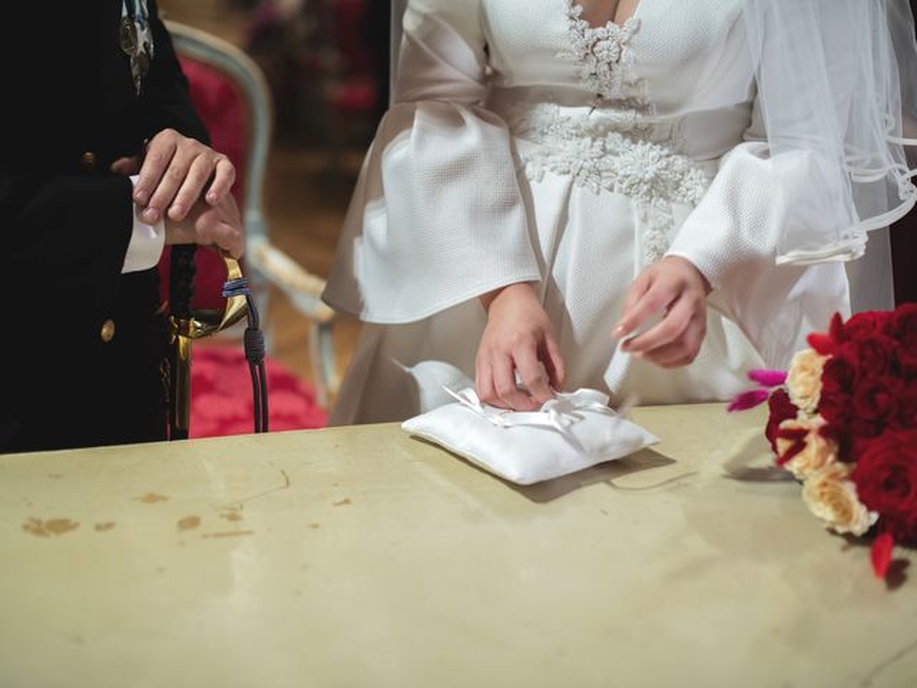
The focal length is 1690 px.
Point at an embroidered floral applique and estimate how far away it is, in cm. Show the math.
Location: (615, 162)
Endpoints: (507, 112), (697, 204)
Size in pixels = √((697 − 507)² + (204 − 112)²) = 211 px
Real size ≈ 21.0 cm
Depth = focal length × real size / size in pixels = 1690 × 21.0 / 211 = 168.2 cm
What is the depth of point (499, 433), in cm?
147.9
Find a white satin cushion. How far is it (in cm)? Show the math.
Location: (533, 435)
Endpoints: (401, 426), (656, 440)
Size in pixels = √((656 − 401)² + (440 − 426)²) = 255 px
Real size ≈ 22.6 cm
Depth = focal length × real size / size in pixels = 1690 × 22.6 / 255 = 149.8 cm
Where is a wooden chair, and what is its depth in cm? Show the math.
Location: (247, 151)
Endpoints: (198, 30), (321, 403)
Size in pixels = √((321 − 198)² + (403 − 30)²) = 393 px
Real size ≈ 57.8 cm
Depth = focal length × real size / size in pixels = 1690 × 57.8 / 393 = 248.6 cm
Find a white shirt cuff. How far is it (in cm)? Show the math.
Location: (143, 242)
Endpoints: (136, 178), (139, 270)
Size in pixels = √((139 − 136)² + (270 − 178)²) = 92 px
Real size ≈ 8.6 cm
Depth = focal length × real size / size in pixels = 1690 × 8.6 / 92 = 158.0 cm
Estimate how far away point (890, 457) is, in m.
1.336
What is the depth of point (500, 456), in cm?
144.8
